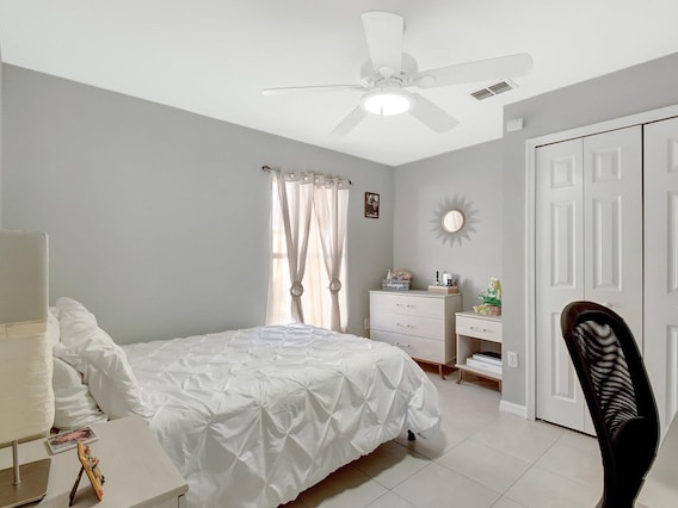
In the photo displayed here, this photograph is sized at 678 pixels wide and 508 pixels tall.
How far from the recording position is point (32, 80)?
7.54 ft

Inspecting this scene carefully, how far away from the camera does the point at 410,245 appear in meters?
4.61

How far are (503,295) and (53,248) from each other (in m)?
3.37

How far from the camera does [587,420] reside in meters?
2.49

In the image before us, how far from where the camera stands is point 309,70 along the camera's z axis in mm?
2315

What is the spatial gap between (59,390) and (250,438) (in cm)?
77

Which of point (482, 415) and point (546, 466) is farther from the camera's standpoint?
point (482, 415)

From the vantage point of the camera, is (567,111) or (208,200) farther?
(208,200)

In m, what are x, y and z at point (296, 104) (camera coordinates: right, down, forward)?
(-0.34, -1.20, 2.82)

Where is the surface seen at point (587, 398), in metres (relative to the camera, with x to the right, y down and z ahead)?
(0.57, 0.33, 0.82)

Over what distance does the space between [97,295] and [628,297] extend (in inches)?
144

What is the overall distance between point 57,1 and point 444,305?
3.62m

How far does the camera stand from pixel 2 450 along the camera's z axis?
1019mm

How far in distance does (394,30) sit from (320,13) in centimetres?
43

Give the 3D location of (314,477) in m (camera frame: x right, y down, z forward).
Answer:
(-0.13, 1.12, 1.77)

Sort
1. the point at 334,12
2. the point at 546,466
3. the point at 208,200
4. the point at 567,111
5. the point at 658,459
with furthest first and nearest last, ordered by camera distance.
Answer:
the point at 208,200 > the point at 567,111 > the point at 546,466 > the point at 334,12 > the point at 658,459

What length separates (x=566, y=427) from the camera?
8.59 feet

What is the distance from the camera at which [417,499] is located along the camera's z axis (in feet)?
6.08

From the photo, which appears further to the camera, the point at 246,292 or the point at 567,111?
the point at 246,292

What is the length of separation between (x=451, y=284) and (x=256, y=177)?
245cm

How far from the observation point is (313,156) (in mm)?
3878

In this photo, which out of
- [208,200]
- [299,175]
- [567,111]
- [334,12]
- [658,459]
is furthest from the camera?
[299,175]

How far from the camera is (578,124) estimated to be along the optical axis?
255 centimetres
